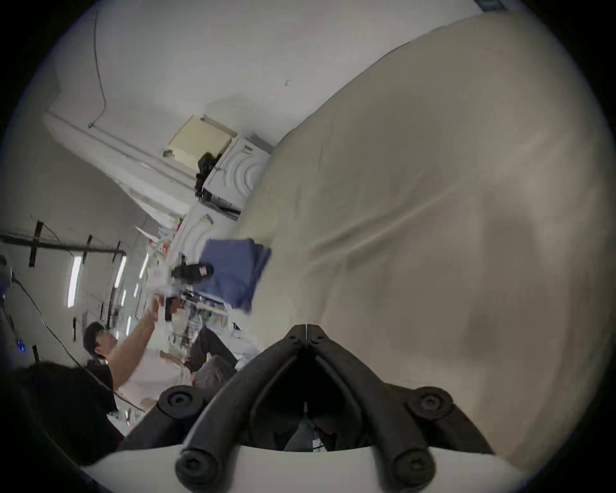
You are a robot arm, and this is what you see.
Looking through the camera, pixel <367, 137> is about 27.7 cm away.
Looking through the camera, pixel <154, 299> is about 37.6 cm away.
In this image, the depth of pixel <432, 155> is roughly 15.4 cm.
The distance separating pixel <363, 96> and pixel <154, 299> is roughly 82.2 cm.
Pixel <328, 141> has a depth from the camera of 42.0 cm.
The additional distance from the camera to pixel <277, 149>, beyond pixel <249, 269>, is 77.0 cm.
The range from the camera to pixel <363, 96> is 38.9 cm.
